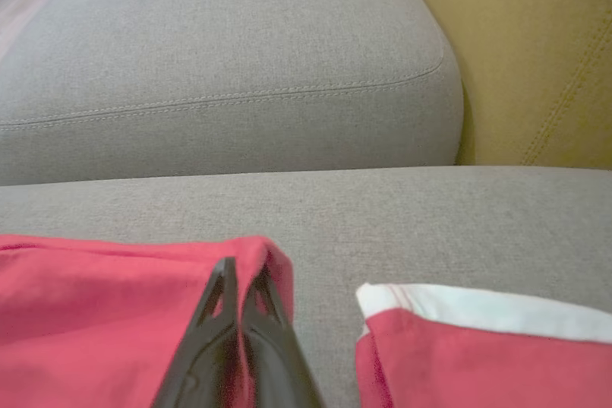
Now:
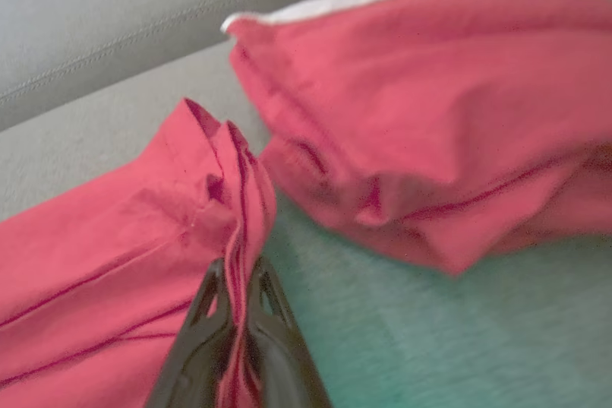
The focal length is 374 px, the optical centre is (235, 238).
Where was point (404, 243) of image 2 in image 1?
out of view
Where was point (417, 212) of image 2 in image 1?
out of view
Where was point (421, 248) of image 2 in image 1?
out of view
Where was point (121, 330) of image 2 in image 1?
out of view
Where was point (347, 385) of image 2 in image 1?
out of view
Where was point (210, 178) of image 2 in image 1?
out of view
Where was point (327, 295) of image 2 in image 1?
out of view
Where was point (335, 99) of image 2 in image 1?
out of view
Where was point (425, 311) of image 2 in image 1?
out of view
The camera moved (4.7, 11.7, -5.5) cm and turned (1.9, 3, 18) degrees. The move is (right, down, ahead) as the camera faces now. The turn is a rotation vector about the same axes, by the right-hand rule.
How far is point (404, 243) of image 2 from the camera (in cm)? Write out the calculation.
Match in image 1: out of view, so can't triangulate
Estimated depth ≈ 12.0 cm
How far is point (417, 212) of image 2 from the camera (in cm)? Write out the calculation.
Match in image 1: out of view, so can't triangulate
Estimated depth ≈ 11.0 cm
